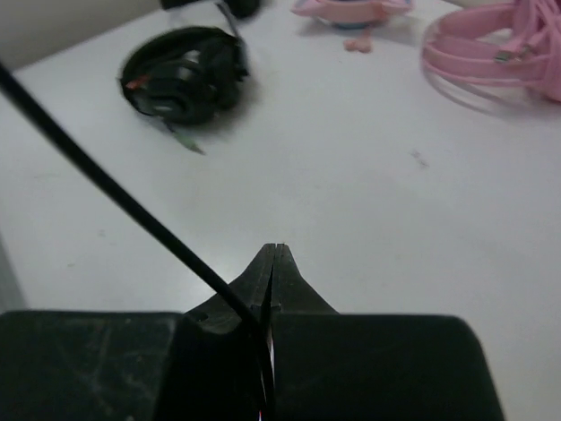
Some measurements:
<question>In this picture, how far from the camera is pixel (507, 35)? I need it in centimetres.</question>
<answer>47.4 centimetres</answer>
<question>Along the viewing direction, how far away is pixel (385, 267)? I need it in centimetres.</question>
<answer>30.5 centimetres</answer>
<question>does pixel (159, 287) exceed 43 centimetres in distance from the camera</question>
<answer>nope</answer>
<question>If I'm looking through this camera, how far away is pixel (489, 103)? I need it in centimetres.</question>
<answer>41.2 centimetres</answer>
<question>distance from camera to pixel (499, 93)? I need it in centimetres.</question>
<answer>42.0 centimetres</answer>
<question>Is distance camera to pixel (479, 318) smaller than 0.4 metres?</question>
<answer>yep</answer>
